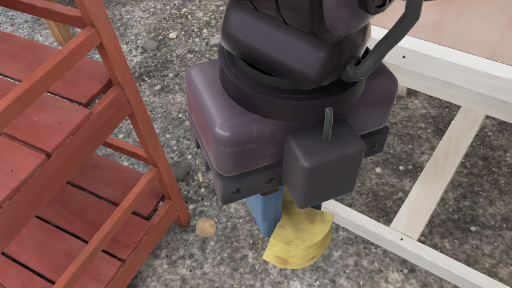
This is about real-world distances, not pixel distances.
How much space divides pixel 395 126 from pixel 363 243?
39.2 cm

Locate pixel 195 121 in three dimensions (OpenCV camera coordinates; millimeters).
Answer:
(-30, -11, 236)

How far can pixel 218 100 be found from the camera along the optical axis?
0.696 ft

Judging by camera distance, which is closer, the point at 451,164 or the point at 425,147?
the point at 451,164

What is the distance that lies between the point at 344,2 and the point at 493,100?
20.40 inches

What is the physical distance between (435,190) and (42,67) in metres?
0.81

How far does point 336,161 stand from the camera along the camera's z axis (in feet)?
0.68

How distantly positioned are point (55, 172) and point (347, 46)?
0.69 metres

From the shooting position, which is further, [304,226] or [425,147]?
[425,147]

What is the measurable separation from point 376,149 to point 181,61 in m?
1.47

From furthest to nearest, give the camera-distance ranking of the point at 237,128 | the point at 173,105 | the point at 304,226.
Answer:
the point at 173,105, the point at 304,226, the point at 237,128

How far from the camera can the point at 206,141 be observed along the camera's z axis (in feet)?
0.73

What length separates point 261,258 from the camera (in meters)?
1.14

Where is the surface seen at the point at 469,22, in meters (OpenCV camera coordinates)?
(0.268, -0.153, 0.596)

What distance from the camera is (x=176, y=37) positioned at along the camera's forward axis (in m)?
1.75

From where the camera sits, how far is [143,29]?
1817 mm

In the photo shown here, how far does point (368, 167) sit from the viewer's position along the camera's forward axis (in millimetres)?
1276

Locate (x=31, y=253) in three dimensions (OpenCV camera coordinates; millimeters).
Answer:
(-500, 244, 1057)

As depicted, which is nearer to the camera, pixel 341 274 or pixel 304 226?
pixel 304 226

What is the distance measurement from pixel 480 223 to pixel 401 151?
0.27 meters

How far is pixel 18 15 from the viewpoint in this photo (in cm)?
198.8

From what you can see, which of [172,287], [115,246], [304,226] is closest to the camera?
[304,226]

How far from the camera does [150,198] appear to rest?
111.8cm
